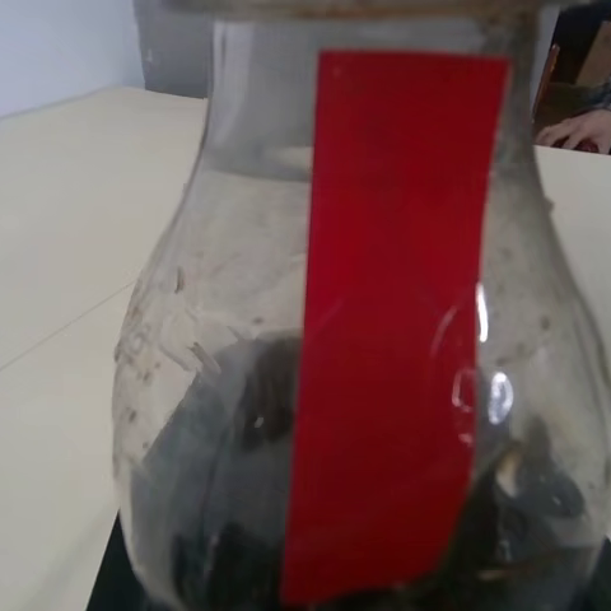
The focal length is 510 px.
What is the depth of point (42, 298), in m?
0.302
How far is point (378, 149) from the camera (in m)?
0.070
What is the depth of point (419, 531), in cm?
5.5
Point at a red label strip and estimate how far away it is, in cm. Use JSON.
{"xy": [393, 318], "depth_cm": 6.4}
